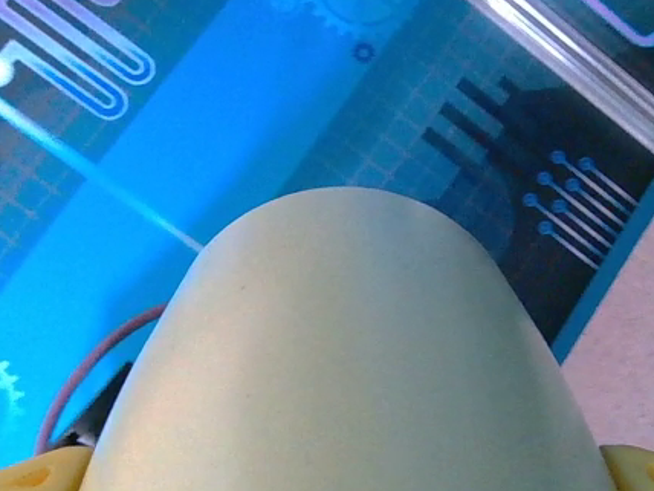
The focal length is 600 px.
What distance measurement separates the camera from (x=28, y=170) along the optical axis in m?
0.703

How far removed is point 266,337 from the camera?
0.260 feet

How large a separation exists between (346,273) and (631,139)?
0.870m

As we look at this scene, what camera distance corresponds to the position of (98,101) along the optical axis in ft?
2.361

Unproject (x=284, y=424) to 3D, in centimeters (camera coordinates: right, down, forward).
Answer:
(-0.5, 2.0, 6.8)

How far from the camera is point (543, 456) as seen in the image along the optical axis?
71 millimetres

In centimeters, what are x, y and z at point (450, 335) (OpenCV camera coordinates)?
(1.7, 1.3, 8.2)

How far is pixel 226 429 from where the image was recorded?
0.227 feet

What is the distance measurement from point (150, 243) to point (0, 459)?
0.973 ft

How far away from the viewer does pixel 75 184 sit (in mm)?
709

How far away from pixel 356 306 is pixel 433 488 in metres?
0.028

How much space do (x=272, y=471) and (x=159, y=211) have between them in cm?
68.9

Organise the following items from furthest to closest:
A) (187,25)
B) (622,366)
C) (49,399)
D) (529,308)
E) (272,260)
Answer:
(529,308), (187,25), (49,399), (622,366), (272,260)

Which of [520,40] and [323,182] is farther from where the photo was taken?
[520,40]

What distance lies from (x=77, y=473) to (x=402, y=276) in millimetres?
54

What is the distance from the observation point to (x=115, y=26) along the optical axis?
0.729 meters

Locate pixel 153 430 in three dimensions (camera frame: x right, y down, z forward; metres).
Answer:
(-0.022, 0.023, 0.075)

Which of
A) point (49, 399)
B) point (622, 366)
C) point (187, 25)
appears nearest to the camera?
point (622, 366)

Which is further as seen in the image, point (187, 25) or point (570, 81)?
point (570, 81)

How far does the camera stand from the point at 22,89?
0.707 m

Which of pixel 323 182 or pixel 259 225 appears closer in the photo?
pixel 259 225

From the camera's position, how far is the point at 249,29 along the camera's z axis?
755 millimetres

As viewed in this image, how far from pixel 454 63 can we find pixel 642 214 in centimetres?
32.8
